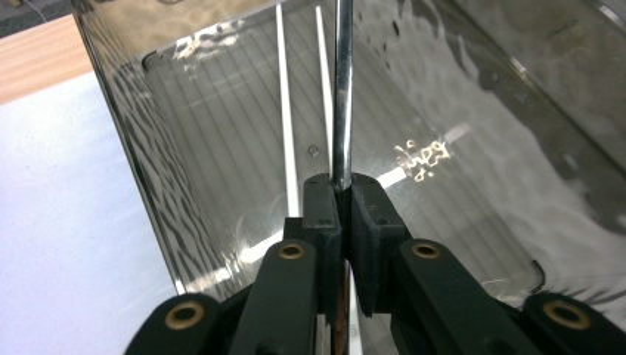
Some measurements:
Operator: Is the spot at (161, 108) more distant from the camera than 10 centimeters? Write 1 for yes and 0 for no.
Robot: 1
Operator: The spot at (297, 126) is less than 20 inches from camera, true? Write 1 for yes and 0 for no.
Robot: 1
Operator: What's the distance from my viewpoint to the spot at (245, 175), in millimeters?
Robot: 194 millimeters.
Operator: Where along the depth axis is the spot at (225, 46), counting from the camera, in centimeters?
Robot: 23.2 centimeters.
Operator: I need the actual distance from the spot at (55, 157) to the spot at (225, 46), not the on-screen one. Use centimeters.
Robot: 13.3 centimeters.
